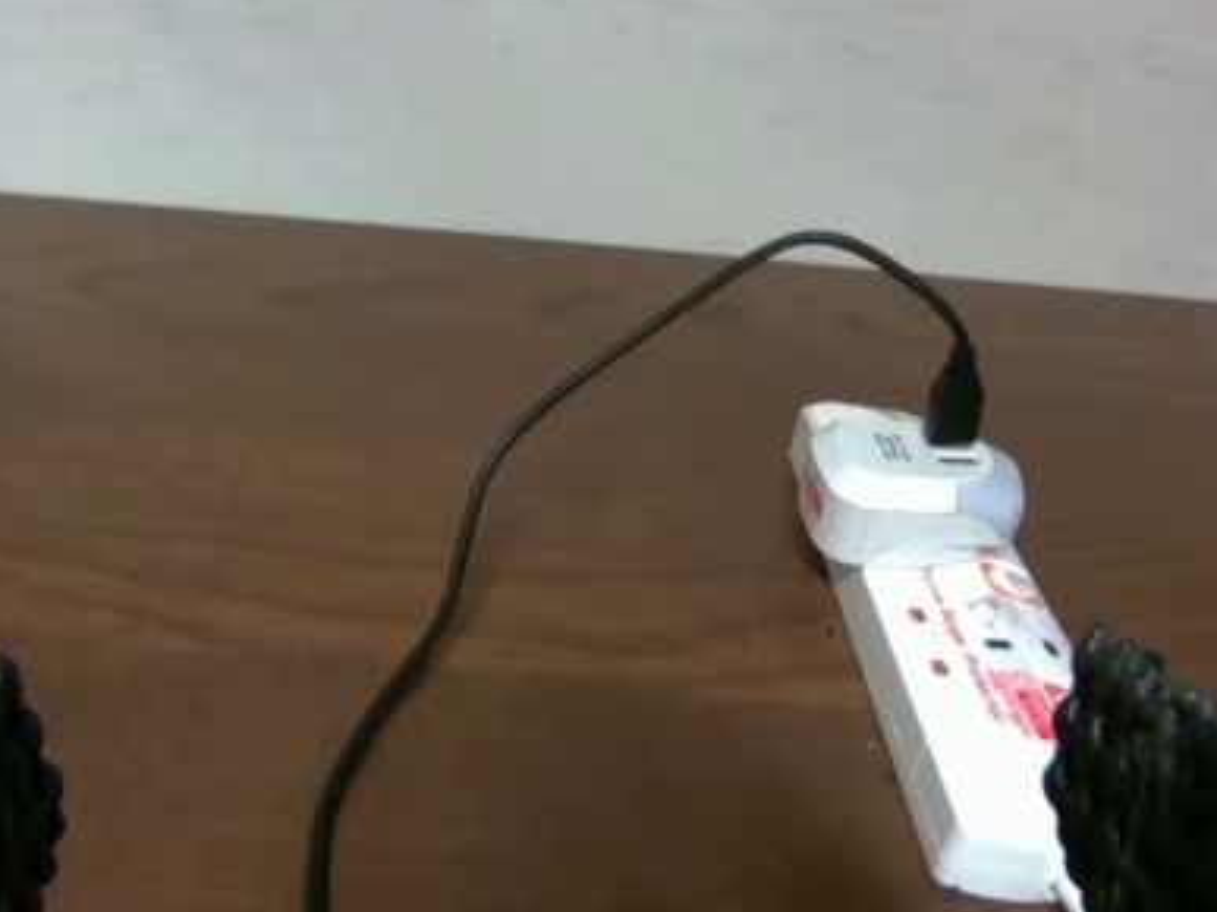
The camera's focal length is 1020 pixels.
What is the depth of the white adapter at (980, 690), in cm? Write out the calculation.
True span ~ 15.1 cm
Edge pixels: (881, 414), (1054, 893)
Span in the image = sqrt((1054 - 881)**2 + (893 - 414)**2) = 509 px
Distance = focal length * true span / span in the image = 1020 * 15.1 / 509 = 30.3 cm
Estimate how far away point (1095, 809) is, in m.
0.091
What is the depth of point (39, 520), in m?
0.364
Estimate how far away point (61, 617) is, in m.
0.323
